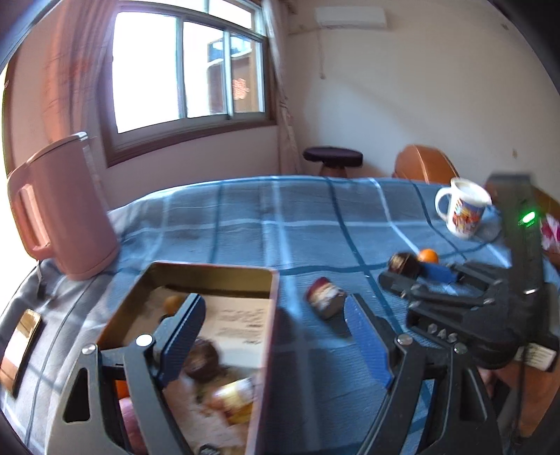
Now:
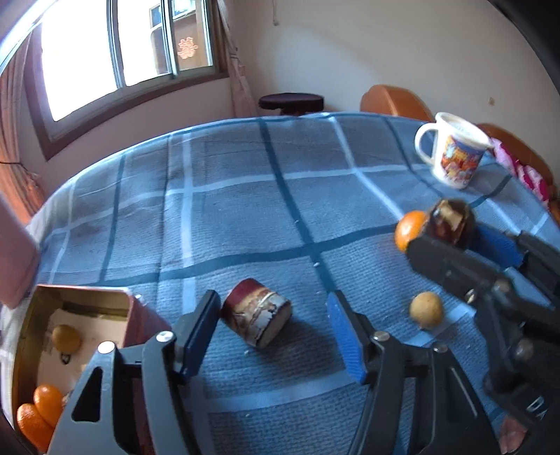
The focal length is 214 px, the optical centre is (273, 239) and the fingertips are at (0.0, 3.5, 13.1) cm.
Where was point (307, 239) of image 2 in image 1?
[361, 262]
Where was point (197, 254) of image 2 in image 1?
[293, 262]
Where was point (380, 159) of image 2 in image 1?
[408, 216]
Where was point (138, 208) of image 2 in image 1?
[239, 228]
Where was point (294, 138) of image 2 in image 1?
[351, 197]
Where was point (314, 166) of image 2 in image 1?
[364, 218]
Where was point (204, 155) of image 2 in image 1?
[290, 200]
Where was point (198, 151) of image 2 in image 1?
[285, 197]
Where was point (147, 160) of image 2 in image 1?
[244, 195]
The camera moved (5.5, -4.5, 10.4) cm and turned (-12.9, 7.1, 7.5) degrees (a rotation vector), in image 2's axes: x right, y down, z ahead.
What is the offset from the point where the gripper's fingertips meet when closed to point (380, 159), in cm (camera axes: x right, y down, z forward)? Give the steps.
Same point in image 1: (408, 216)
Lens distortion: too large to triangulate
Estimated depth ≈ 26.6 cm
Right of the camera ≈ 15.4 cm
Down from the camera ≈ -11.6 cm
Offset = (right, down, depth) − fingertips = (15.4, -11.6, 26.6) − (0.0, 3.5, 13.1) = (15.4, -15.1, 13.5) cm
Between the fingers? no
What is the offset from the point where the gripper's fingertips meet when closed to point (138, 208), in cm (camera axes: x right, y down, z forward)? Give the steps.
Same point in image 1: (239, 228)
Lens distortion: too large to triangulate
Estimated depth ≈ 20.8 cm
Right of the camera ≈ -15.5 cm
Down from the camera ≈ -3.6 cm
Offset = (right, down, depth) − fingertips = (-15.5, -3.6, 20.8) − (0.0, 3.5, 13.1) = (-15.5, -7.1, 7.7) cm
Between the fingers? no
